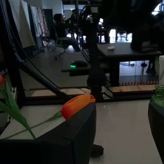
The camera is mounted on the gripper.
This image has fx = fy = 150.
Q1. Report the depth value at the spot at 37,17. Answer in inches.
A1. 189.5in

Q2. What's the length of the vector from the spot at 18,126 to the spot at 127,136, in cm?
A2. 42.7cm

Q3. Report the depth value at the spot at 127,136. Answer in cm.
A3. 52.1cm

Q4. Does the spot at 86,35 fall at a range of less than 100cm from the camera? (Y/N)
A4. Y

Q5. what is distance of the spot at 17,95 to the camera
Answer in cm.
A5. 75.4cm

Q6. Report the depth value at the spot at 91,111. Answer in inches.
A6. 3.4in

